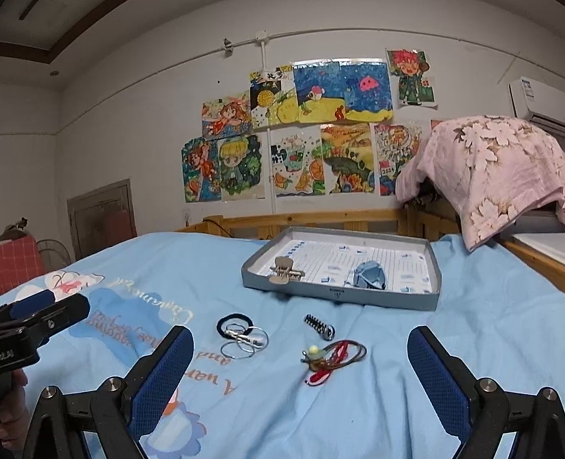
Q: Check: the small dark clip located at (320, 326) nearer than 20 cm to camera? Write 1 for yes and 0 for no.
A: 0
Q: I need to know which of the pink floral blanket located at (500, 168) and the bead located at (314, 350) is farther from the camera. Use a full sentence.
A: As for the pink floral blanket located at (500, 168) and the bead located at (314, 350), the farther away is the pink floral blanket.
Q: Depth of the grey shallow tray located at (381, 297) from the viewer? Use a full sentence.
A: The camera sees the grey shallow tray located at (381, 297) at a depth of 37.0 cm.
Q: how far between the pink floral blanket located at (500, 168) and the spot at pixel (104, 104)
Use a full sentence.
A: In the real scene, the pink floral blanket located at (500, 168) and the spot at pixel (104, 104) are separated by 238.6 cm, point to point.
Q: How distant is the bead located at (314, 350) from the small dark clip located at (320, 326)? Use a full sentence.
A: The small dark clip located at (320, 326) and the bead located at (314, 350) sit about 6.6 cm from each other.
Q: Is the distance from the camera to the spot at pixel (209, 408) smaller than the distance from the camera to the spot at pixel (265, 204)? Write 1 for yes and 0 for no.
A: 1
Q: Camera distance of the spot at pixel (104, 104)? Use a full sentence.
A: The range from the camera to the spot at pixel (104, 104) is 155.3 cm.
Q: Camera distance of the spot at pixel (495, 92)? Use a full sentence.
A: The camera is separated from the spot at pixel (495, 92) by 99.5 cm.
